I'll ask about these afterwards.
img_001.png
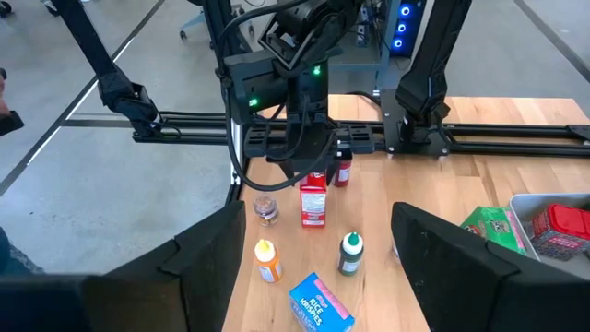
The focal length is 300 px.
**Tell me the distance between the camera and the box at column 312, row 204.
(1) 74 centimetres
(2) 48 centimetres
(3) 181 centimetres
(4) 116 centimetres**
2

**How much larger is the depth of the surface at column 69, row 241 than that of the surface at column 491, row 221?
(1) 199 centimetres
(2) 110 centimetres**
2

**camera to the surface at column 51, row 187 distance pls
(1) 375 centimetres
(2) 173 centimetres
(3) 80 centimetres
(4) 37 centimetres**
2

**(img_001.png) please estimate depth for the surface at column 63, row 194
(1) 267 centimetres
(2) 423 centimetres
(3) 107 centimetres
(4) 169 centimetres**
4

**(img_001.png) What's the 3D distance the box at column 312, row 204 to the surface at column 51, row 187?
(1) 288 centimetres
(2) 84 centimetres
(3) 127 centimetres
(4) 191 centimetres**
4

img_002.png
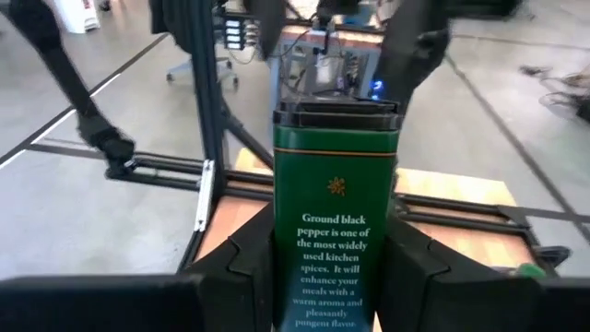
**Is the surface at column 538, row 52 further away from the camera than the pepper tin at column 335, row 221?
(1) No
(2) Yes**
2

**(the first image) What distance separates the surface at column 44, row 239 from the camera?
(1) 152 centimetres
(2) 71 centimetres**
1

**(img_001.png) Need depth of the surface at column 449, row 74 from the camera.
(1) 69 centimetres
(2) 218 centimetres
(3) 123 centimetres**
2

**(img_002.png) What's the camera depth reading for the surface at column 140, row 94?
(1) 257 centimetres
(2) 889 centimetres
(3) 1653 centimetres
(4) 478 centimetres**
1

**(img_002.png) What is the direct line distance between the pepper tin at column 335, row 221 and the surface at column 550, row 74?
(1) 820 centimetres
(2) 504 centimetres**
2

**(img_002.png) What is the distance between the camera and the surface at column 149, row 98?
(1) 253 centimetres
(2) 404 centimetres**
1

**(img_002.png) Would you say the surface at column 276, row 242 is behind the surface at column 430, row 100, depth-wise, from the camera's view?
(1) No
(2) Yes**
1

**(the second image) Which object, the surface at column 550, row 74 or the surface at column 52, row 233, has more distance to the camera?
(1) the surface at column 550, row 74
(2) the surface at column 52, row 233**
1

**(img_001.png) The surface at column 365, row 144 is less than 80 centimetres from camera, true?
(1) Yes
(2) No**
1

